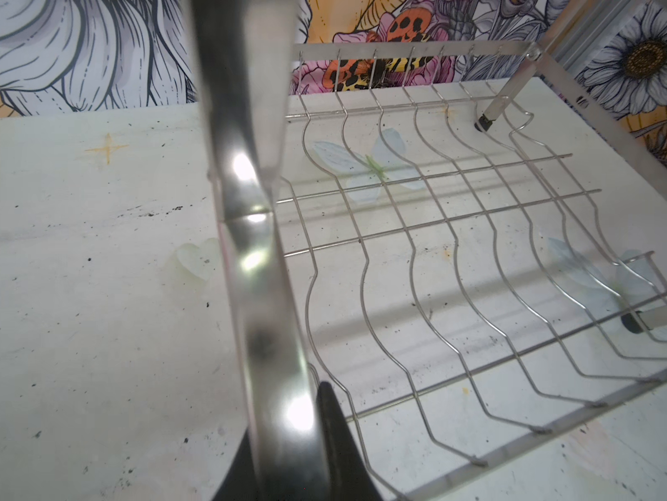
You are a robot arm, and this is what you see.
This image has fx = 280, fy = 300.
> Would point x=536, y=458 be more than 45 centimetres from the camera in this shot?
Nope.
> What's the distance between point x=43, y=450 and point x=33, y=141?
I'd say 22.6 centimetres.
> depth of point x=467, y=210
Its depth is about 28.3 centimetres.
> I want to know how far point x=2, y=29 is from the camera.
It's about 17.9 centimetres away.
